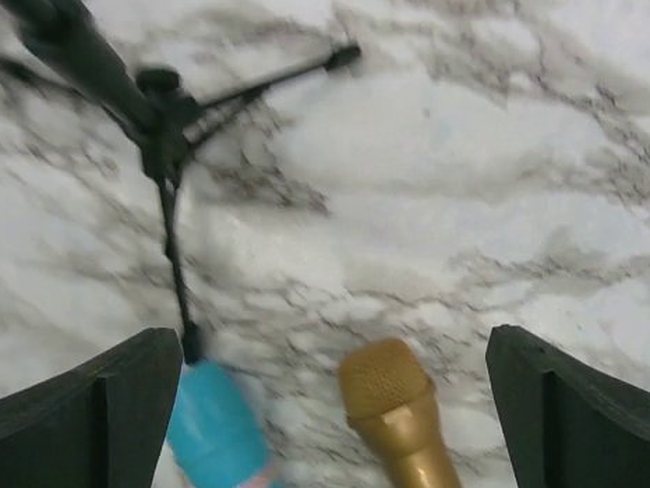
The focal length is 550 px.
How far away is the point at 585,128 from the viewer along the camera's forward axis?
317 mm

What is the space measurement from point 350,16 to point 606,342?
0.241 metres

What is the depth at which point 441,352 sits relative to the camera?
0.307m

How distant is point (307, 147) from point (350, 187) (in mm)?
34

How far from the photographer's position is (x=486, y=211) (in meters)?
0.314

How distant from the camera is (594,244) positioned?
1.021 ft

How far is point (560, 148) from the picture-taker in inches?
12.46

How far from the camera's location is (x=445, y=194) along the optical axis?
0.315m

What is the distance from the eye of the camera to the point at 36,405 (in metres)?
0.093

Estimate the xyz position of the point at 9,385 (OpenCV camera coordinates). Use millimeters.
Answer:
(-175, 79, 307)

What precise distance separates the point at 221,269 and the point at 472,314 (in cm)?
14.5

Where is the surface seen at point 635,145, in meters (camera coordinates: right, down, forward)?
(0.184, -0.059, 0.316)

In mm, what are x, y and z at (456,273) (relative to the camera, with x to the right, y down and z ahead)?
(76, 17, 311)

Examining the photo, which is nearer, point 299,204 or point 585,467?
point 585,467

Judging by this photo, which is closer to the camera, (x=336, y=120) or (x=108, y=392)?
(x=108, y=392)

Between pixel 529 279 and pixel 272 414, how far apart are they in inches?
6.51

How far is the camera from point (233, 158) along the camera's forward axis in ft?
1.042

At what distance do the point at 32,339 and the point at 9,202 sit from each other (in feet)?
0.256

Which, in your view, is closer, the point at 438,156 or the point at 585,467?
the point at 585,467

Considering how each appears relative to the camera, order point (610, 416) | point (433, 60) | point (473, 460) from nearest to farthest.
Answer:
point (610, 416)
point (473, 460)
point (433, 60)

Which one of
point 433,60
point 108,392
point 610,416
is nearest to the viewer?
point 610,416

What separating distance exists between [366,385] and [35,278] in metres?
0.195

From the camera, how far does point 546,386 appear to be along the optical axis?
0.102 m
